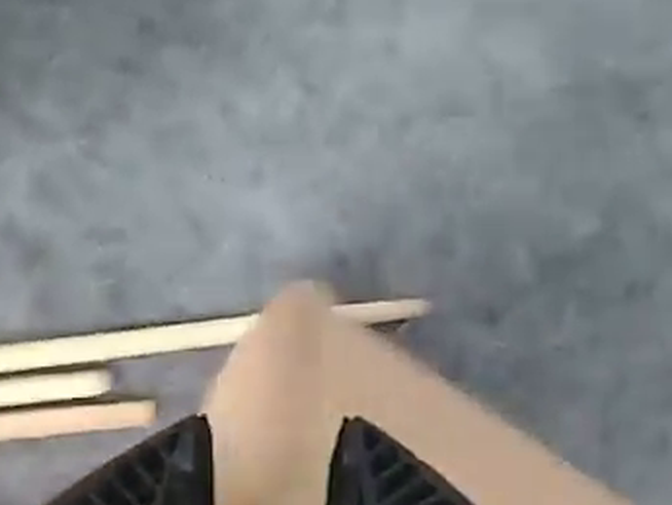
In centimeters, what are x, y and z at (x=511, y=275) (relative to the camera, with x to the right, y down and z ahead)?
(4.1, 0.6, 21.5)

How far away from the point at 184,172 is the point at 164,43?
0.030 meters

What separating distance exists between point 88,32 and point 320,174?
6.1cm

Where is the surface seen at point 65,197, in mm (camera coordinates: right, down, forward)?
(-60, -12, 193)

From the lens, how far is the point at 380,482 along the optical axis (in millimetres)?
113

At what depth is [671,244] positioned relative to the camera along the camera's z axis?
22.2cm

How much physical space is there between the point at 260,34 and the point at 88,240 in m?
0.062

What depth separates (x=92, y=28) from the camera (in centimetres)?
19.8

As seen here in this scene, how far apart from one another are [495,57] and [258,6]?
0.057 m

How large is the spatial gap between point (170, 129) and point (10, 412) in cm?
7.2

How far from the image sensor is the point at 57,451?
189 millimetres

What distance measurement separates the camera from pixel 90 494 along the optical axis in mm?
106

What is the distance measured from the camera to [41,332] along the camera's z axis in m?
0.189

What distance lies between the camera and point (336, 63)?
0.685 ft

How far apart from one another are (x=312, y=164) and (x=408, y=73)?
0.032 meters

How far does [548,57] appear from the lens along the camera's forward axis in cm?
21.8

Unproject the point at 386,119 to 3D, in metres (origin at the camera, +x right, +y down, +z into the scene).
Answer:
(0.012, -0.031, 0.211)

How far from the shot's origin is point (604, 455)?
21.7cm
